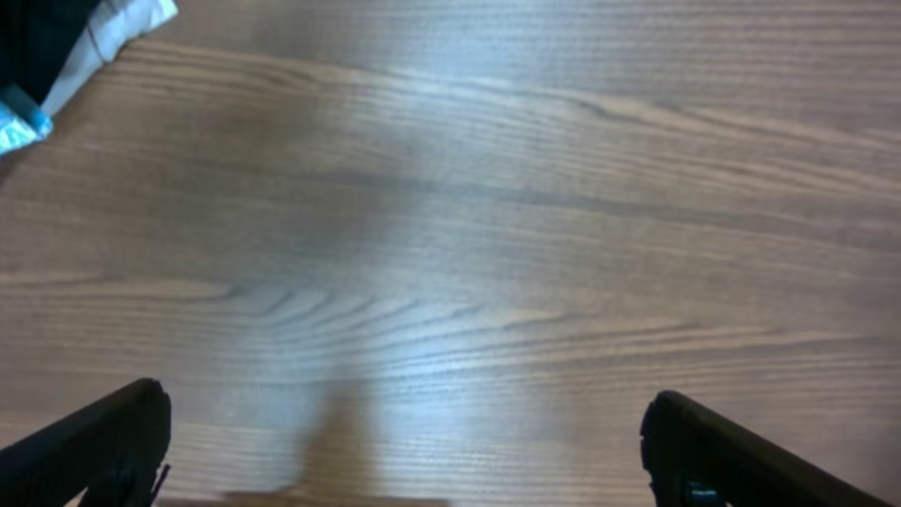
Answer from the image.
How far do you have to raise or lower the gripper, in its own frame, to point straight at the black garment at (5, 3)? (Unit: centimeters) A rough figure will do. The gripper should go 7cm up.
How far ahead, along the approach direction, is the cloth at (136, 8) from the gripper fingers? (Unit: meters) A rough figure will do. 0.25m or so.
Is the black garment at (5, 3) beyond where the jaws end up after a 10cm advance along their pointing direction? yes
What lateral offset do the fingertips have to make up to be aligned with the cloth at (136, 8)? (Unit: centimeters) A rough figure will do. Looks like 16cm to the left.
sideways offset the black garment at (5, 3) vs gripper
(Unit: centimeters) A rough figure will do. Maybe 18cm to the left.
